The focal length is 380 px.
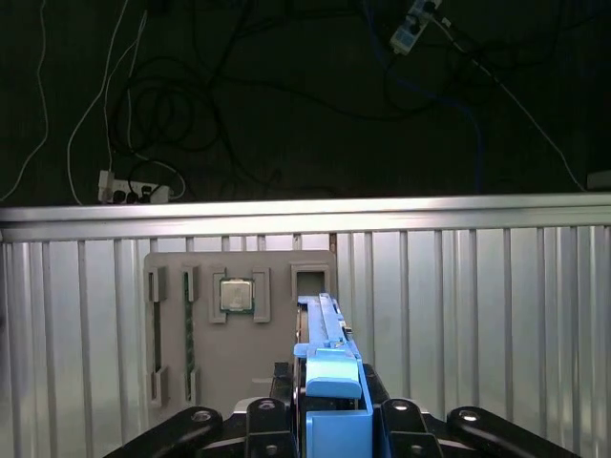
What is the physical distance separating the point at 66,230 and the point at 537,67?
4.825ft

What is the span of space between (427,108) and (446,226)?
969 millimetres

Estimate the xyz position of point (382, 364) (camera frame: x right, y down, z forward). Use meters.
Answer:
(0.086, 0.147, 0.422)

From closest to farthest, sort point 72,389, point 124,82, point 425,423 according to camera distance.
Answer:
point 425,423 → point 72,389 → point 124,82

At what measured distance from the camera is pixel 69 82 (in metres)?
1.22

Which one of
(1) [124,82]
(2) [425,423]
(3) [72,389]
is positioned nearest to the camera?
(2) [425,423]

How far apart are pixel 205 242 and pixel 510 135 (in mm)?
1231

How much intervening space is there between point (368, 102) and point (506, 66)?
0.49m

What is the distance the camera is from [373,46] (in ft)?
4.09

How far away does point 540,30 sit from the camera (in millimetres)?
1268

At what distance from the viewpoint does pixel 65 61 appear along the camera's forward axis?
4.014ft

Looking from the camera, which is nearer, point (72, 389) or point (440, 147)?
point (72, 389)

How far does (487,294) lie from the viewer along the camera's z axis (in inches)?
16.76

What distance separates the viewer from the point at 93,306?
41.2 centimetres

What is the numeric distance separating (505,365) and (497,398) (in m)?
0.04

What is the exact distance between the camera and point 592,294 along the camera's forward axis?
0.43 metres

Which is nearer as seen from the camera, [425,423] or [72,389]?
[425,423]

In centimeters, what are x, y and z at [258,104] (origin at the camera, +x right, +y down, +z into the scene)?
(-15.6, -42.7, 123.9)

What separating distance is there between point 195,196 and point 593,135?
1372 millimetres

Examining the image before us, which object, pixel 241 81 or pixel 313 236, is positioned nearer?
pixel 313 236

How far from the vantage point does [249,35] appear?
1231 millimetres

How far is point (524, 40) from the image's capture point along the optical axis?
1.27m

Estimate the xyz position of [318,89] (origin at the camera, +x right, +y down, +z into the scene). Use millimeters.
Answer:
(42, -479, 1245)
